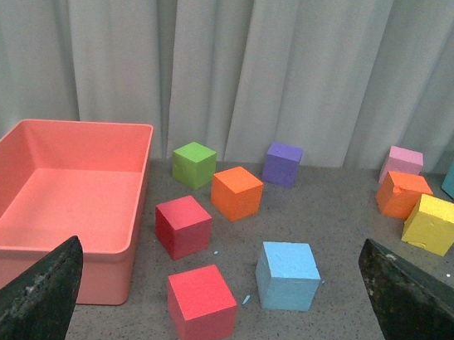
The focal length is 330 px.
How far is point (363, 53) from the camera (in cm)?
60.7
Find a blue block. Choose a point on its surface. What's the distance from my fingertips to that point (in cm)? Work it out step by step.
Where the fingertips would meet: pixel (221, 249), depth ≈ 10.2 cm
Blue block: pixel (286, 273), depth ≈ 38.8 cm
Ahead = object depth - fingertip depth = 38.8 - 10.2 = 28.6 cm
Right of the fingertips ≈ 10.6 cm
Down from the fingertips ≈ 8.1 cm
Straight-line distance = √(ahead² + right² + down²) = √(28.6² + 10.6² + 8.1²) = 31.6 cm
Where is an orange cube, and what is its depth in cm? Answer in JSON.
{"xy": [236, 190], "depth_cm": 53.7}
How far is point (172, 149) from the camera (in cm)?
71.9
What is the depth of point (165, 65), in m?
0.651
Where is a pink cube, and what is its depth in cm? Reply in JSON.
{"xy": [202, 303], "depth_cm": 35.1}
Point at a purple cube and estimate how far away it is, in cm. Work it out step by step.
Position in the image: (283, 157)
Edge pixels: (275, 183), (287, 144)
Size in the image = √((287 - 275)² + (183 - 144)²) = 41 px
Physical size ≈ 8.2 cm
Distance = focal length · physical size / size in the image = 330 · 8.2 / 41 = 66.0 cm
